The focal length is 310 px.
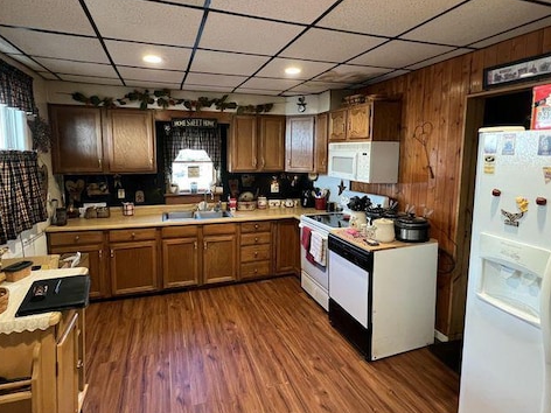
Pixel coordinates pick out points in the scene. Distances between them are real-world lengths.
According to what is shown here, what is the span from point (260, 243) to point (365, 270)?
166cm

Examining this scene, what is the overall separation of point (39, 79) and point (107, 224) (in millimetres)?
1645

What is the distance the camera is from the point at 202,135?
4.05 m

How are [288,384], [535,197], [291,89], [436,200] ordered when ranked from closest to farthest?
[535,197] < [288,384] < [436,200] < [291,89]

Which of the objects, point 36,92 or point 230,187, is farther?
point 230,187

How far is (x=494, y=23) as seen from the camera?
180cm

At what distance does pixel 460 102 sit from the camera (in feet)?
8.08

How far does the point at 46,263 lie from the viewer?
217 centimetres

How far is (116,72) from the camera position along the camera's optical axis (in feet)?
9.26

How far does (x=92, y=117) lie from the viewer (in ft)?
10.9

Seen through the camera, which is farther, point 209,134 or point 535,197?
point 209,134

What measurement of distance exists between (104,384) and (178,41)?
8.16ft

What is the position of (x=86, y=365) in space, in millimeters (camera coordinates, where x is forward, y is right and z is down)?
(2434, -1476, 1230)

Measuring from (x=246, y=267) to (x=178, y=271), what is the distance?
0.83 meters

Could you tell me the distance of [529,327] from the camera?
4.52 ft

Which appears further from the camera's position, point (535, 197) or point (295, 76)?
point (295, 76)

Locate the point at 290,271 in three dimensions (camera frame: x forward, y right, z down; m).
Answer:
(4.14, 0.18, 0.84)

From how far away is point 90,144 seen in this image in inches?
132

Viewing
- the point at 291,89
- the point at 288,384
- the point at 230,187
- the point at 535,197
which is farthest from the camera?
the point at 230,187

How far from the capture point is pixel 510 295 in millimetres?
1500

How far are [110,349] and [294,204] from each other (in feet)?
9.22

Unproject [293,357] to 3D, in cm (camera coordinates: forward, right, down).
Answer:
(261, 14, 122)

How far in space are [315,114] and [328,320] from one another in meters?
2.41
